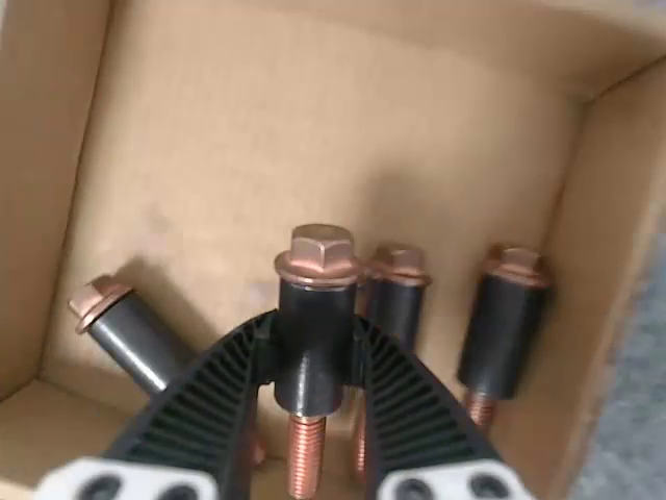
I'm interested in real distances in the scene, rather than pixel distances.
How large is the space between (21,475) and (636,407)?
177mm

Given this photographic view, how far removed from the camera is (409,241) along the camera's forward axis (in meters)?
0.149

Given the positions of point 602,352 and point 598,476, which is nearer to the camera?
point 602,352

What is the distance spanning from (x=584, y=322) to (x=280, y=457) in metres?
0.100

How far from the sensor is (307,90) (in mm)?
147

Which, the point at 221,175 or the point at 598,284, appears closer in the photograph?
the point at 598,284

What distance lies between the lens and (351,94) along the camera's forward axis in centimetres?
14.7

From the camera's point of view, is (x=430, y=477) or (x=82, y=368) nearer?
(x=430, y=477)

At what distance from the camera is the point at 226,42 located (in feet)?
0.480

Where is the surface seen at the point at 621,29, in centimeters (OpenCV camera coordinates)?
(6.8, -5.4, 11.4)

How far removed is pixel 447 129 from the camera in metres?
0.147

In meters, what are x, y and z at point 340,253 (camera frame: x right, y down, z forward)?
(-0.001, 0.001, 0.104)

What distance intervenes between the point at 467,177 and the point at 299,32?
0.069 m

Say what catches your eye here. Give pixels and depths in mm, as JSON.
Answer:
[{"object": "cardboard box", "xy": [312, 114], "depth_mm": 147}]

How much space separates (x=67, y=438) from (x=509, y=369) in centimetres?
12.7

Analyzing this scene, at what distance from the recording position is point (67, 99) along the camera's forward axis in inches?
5.23

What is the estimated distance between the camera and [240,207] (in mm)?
149

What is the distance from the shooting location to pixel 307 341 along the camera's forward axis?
0.103 meters
